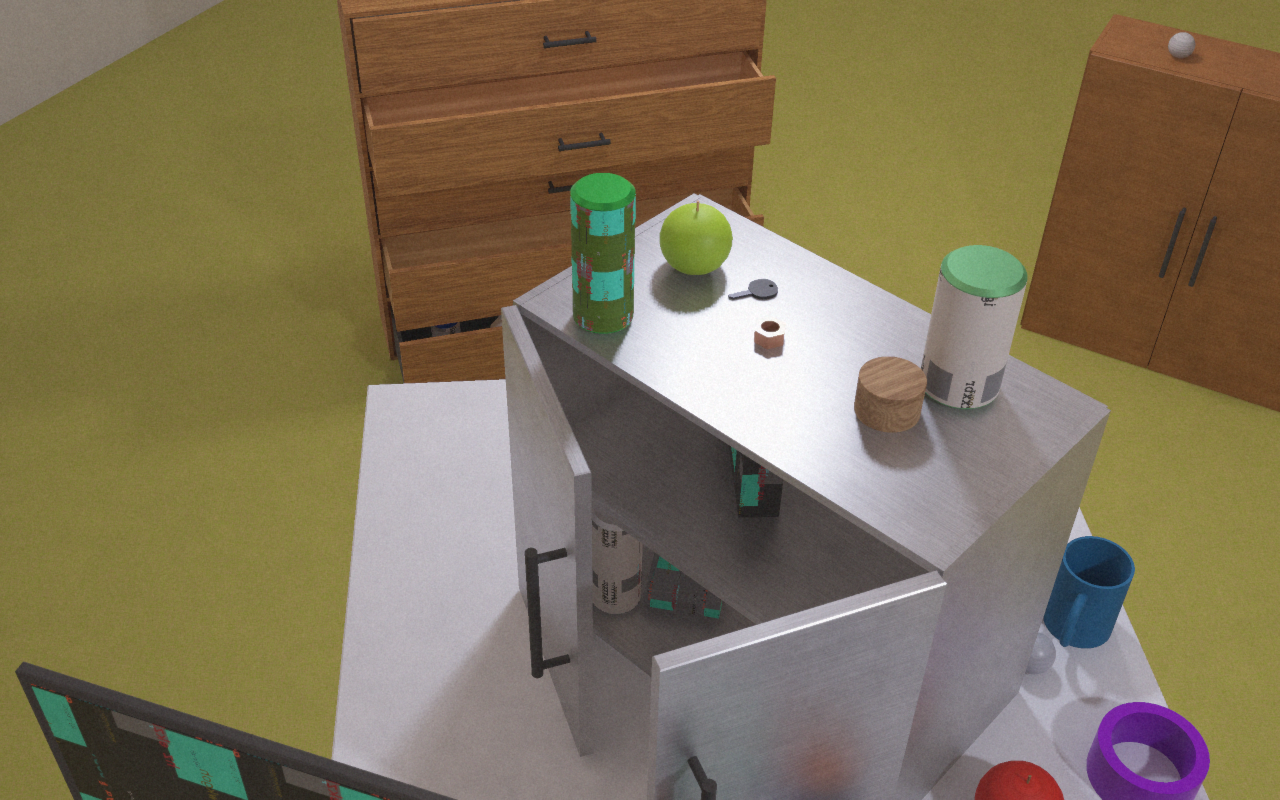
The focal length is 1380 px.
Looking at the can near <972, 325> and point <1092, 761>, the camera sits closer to the can near <972, 325>.
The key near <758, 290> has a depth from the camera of 1.24 m.
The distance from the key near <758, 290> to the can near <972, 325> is 0.23 m.
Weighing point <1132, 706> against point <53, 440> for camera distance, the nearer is point <1132, 706>.
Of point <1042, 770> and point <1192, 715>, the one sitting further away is point <1192, 715>.
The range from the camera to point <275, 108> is 3.80 m.
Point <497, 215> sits 2.82 m from the camera.
